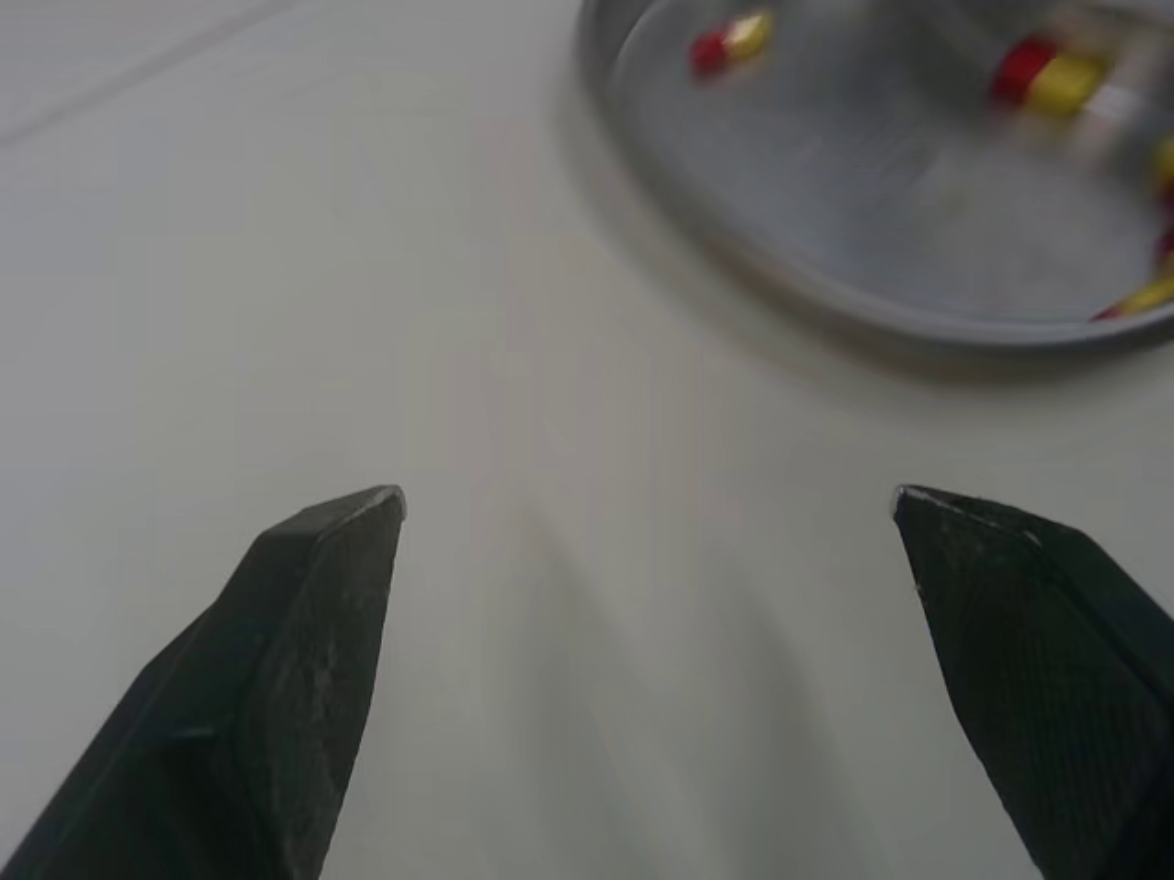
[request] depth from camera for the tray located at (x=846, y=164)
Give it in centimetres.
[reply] 19.1cm
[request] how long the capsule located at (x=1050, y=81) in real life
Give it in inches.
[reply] 0.9in
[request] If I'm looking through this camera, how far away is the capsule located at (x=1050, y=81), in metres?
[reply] 0.178m
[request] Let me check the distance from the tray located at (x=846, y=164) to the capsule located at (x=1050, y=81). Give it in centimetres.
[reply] 5.0cm
